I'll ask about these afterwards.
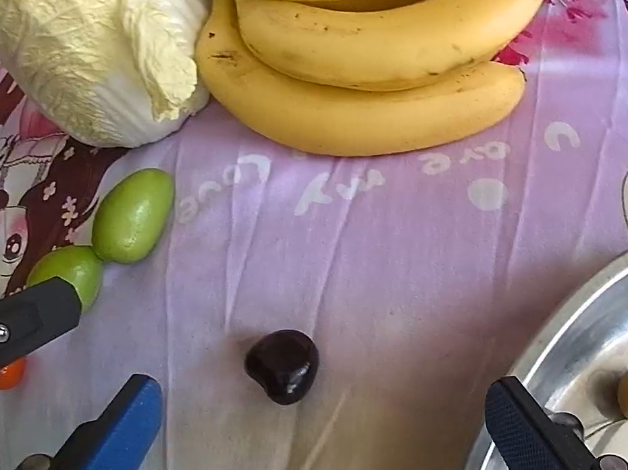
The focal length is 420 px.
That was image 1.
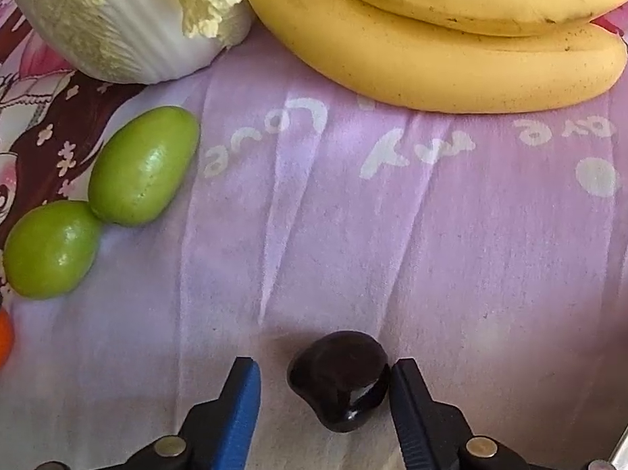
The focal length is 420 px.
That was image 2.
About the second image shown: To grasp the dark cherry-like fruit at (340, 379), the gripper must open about 1.1 in.
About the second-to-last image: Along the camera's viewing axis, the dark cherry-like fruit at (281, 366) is 6.3 in out.
